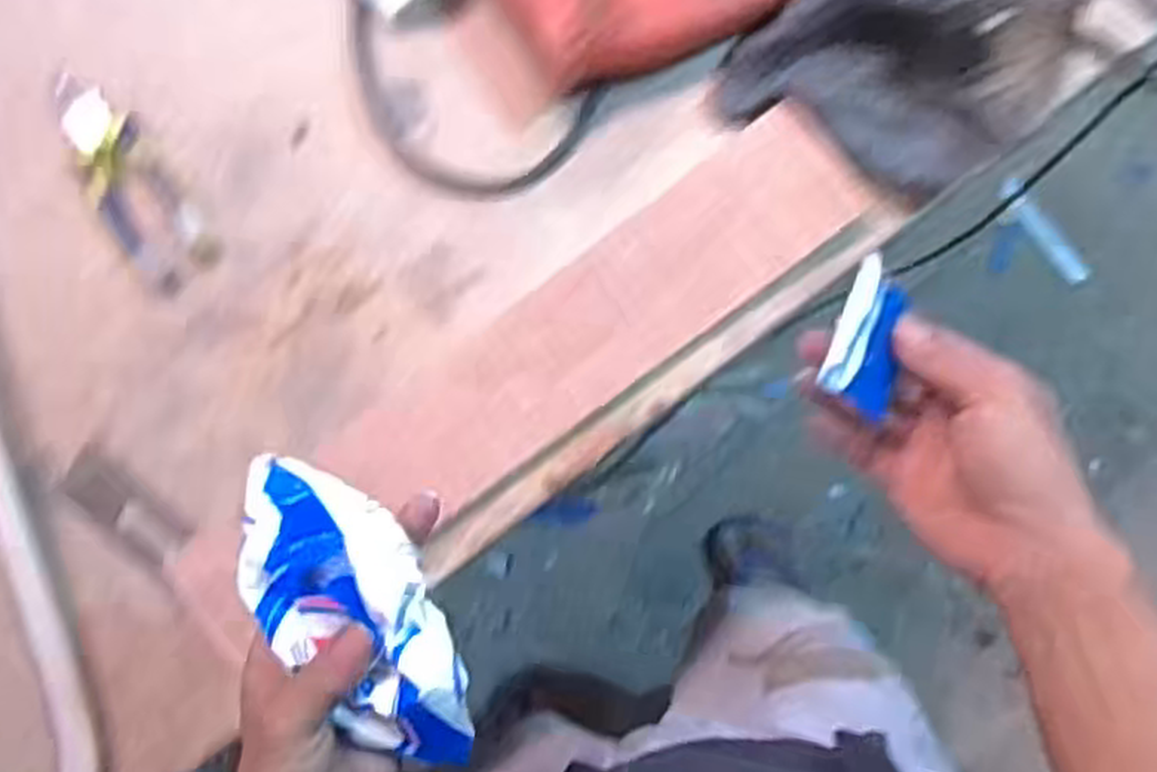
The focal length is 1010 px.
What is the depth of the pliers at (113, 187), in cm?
68.5
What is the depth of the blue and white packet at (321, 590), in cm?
46.2
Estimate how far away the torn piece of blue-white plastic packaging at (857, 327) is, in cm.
49.2
